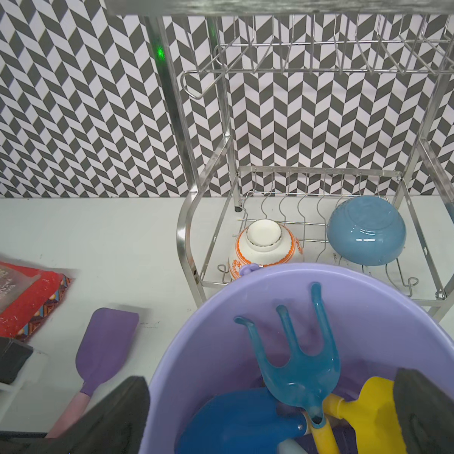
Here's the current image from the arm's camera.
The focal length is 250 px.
If you stood behind the lens, would the dark blue trowel seen at column 238, row 425 be on your right compared to the yellow spade seen at column 371, row 408? -> no
Which half of a non-mirrored copy of this photo contains the part of the lavender bucket seen at column 305, row 273, left or right? -> right
Which direction, left or right, is a sideways-moving arm going if it passes over the yellow spade seen at column 371, row 408 before the dark blue trowel seen at column 238, row 425? -> left
Where would the lavender bucket seen at column 305, row 273 land, top or bottom, once the image is given a quarter-turn counterclockwise? -> top
